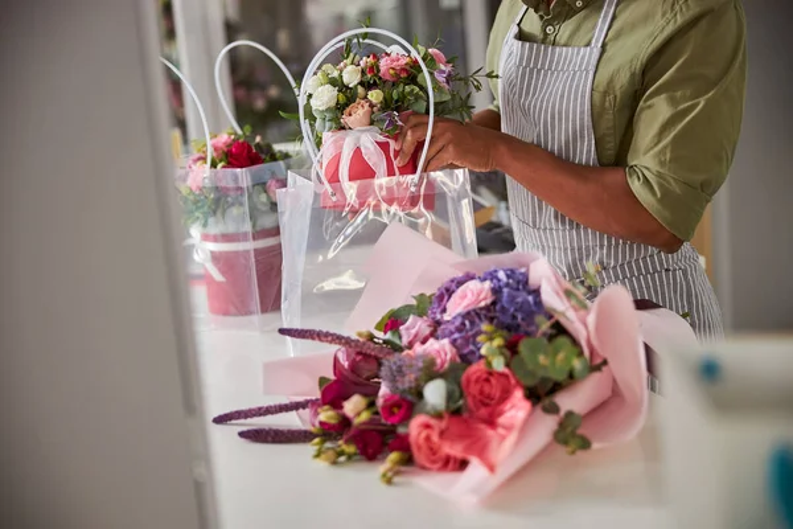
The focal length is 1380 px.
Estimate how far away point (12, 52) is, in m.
1.178
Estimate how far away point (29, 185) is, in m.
1.191
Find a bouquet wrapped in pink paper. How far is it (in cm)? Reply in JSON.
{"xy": [473, 377], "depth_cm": 139.5}
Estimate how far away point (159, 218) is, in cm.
121.1
